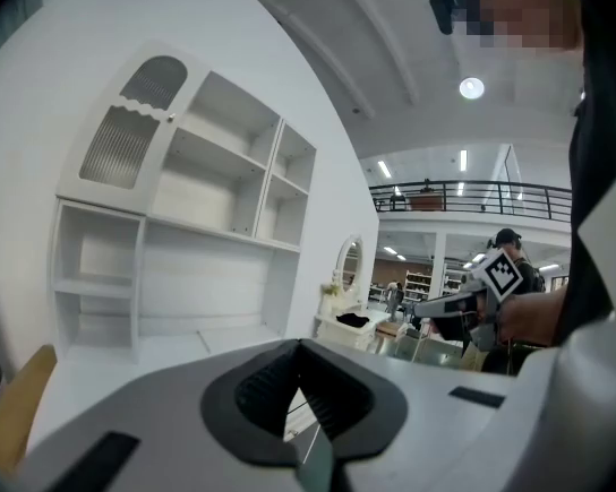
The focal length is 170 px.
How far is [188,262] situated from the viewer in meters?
0.676

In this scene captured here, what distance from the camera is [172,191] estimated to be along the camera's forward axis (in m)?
0.606

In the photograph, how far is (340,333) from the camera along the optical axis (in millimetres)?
1280

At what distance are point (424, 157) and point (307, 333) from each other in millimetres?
5983

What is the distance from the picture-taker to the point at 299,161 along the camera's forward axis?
1016 millimetres

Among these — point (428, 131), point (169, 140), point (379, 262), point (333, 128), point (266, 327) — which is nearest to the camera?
point (169, 140)

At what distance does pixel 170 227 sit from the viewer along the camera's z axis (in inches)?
24.02

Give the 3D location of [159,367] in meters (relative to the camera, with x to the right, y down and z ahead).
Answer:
(-0.502, 0.408, 0.375)

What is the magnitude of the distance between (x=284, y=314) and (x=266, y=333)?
15.2cm

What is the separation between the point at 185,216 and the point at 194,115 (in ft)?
1.655

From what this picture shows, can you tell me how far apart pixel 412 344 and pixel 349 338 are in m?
1.920

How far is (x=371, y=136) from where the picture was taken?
453.8cm

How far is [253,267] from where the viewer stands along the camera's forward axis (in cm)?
94.0

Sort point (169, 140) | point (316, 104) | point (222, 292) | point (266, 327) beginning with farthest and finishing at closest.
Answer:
point (316, 104) → point (266, 327) → point (222, 292) → point (169, 140)

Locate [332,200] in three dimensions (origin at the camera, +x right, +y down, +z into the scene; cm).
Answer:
(21.9, -40.7, 151.3)

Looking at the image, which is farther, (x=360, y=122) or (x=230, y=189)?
(x=360, y=122)

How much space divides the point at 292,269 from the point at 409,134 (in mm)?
5448

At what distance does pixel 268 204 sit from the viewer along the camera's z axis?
3.262ft

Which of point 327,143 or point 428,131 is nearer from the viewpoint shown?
point 327,143

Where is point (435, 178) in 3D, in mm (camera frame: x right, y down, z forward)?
(4161, -2257, 4773)

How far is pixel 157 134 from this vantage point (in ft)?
1.194

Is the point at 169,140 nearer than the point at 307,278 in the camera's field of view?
Yes

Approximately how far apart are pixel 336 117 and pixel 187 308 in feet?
6.706
